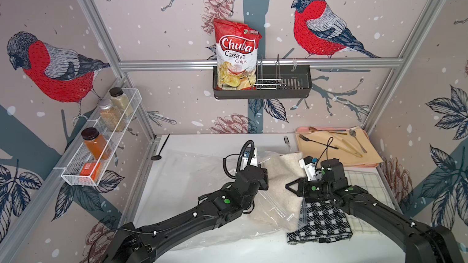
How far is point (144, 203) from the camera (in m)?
0.971
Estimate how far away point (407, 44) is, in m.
0.899
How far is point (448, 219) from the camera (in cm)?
76.5
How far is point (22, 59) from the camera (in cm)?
57.7
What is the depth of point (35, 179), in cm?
60.2
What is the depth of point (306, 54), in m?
0.974
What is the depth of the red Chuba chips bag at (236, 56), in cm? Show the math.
Actual size ≈ 23.7 cm
Endpoints: (236, 89), (237, 22)
Apparent size = √((237 - 236)² + (89 - 22)²) = 67 px
Focal length ≈ 220 px
Distance = focal length · actual size / apparent size = 220 · 23.7 / 67 = 77.8 cm
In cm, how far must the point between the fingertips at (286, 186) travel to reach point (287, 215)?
12.9
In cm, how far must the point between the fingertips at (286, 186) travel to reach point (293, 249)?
24.0
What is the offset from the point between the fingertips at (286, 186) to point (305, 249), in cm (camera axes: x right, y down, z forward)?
7.0, 23.7, -0.7
